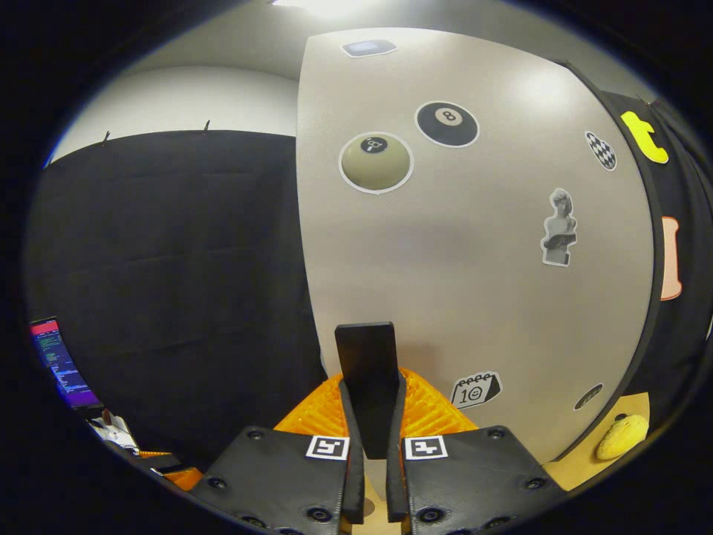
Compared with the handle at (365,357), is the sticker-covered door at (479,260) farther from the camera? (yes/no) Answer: yes
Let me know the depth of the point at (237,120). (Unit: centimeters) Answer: The camera is 122.8 centimeters from the point at (237,120).
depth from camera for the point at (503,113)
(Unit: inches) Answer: The point at (503,113) sits about 5.2 inches away.
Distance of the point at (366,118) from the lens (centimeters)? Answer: 13.8 centimeters from the camera.
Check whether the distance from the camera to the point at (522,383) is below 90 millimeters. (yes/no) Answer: no
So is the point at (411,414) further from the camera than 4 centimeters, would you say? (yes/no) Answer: yes
